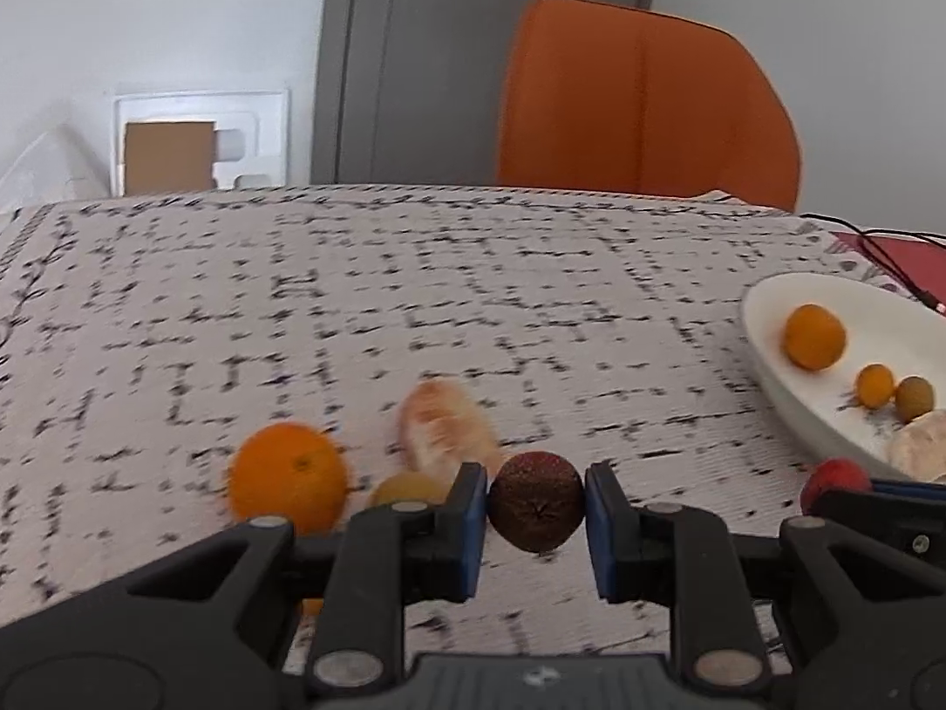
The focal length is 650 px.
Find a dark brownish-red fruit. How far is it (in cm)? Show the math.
Location: (538, 492)
Endpoints: (507, 539), (567, 461)
Size in pixels = √((567 − 507)² + (539 − 461)²) = 98 px
Real size ≈ 2.2 cm
Depth = focal length × real size / size in pixels = 650 × 2.2 / 98 = 14.6 cm
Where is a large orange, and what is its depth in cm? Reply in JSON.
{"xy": [291, 473], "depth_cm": 18.7}
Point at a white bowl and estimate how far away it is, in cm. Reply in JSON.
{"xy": [892, 331], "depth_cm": 37.9}
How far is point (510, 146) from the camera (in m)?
0.68
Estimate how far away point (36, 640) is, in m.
0.05
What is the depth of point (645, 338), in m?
0.35
